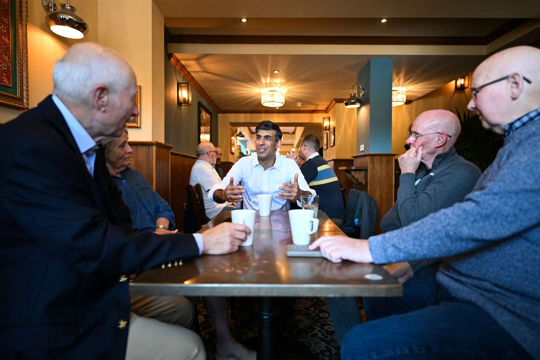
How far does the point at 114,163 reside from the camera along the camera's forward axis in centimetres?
201

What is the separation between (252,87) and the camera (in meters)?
7.67

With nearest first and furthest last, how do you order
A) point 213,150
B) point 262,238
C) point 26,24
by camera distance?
point 262,238, point 26,24, point 213,150

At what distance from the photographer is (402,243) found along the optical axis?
89 cm

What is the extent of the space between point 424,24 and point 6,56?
547 cm

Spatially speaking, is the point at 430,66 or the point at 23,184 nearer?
the point at 23,184

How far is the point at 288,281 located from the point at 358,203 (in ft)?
6.68

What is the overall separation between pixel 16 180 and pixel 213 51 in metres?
5.17

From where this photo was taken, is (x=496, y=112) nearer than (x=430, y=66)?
Yes

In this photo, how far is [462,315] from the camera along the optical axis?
0.92m

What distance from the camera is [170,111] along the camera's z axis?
536cm

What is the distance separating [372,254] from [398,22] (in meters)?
5.22

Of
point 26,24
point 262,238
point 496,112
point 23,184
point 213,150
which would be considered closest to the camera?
point 23,184

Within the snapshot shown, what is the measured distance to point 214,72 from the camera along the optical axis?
643 centimetres

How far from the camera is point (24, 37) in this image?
8.23ft

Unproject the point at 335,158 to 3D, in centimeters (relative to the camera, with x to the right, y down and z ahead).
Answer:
(179, -58, 862)

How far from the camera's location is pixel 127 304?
0.91 metres

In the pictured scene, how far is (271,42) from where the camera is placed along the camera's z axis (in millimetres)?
5430

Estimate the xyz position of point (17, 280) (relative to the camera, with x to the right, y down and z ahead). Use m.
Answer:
(-0.65, 0.26, 0.81)

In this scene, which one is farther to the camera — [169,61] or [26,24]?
[169,61]

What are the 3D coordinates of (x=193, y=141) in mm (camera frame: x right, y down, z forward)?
(-1707, -863, 7012)

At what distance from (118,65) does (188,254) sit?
61 centimetres

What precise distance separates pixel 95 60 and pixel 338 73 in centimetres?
614
